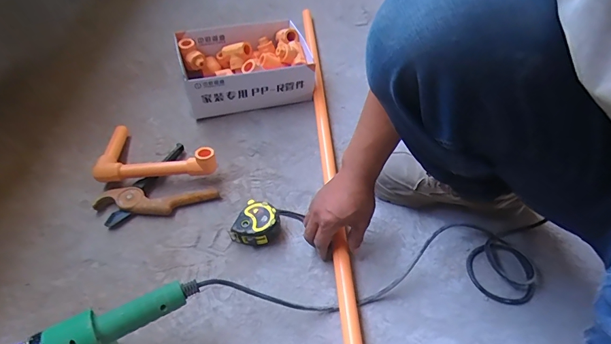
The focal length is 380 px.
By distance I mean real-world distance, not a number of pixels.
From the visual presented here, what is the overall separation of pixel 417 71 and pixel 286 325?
1.364 ft

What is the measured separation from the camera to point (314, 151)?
2.571ft

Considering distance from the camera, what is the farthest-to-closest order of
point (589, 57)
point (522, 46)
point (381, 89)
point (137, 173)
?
1. point (137, 173)
2. point (381, 89)
3. point (522, 46)
4. point (589, 57)

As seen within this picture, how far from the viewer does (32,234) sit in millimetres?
641

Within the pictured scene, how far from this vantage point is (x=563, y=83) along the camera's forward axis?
30.7 centimetres

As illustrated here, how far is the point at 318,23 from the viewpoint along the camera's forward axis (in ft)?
3.655

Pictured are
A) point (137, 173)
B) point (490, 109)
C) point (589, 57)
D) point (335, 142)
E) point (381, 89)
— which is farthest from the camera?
point (335, 142)

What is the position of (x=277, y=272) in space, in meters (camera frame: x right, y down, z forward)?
(-0.044, 0.162, 0.615)

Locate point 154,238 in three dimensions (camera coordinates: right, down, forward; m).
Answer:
(-0.254, 0.112, 0.647)

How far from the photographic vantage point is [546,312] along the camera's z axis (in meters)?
0.576

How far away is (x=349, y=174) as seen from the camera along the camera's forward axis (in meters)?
0.567

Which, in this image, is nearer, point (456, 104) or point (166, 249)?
point (456, 104)

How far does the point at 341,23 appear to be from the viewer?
3.714ft

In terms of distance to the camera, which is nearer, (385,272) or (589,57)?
(589,57)

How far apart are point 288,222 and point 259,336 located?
195 mm

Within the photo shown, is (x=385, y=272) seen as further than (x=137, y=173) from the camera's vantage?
No

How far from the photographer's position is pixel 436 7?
0.916ft

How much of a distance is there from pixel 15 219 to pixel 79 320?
0.338 meters

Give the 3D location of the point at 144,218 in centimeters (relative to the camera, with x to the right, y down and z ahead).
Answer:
(-27.9, 8.1, 66.8)

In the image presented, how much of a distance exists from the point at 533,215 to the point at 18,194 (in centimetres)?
92.1

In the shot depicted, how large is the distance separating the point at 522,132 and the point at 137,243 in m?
0.577

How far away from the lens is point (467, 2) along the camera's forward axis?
0.900ft

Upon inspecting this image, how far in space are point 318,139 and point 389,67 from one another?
0.477 meters
